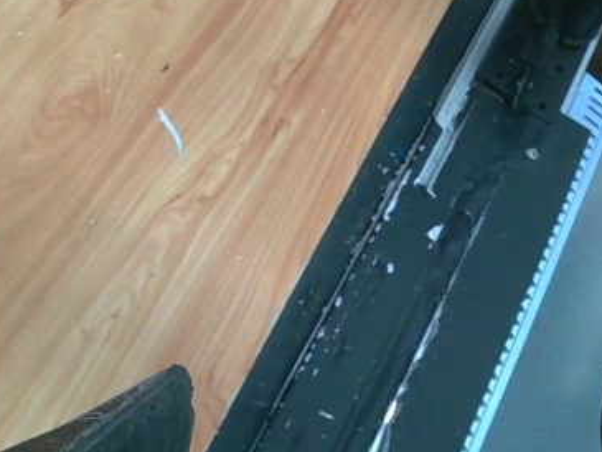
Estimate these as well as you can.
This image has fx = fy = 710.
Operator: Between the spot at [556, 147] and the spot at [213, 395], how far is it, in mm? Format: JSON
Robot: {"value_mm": 314}
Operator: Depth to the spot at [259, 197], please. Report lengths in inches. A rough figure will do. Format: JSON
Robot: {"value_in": 18}
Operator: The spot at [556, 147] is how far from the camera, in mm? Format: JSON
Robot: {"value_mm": 530}
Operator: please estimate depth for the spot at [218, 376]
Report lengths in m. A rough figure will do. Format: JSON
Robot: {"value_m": 0.41}
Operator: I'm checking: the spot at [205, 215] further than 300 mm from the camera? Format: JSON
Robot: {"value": true}
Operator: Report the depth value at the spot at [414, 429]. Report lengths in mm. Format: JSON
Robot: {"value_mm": 432}
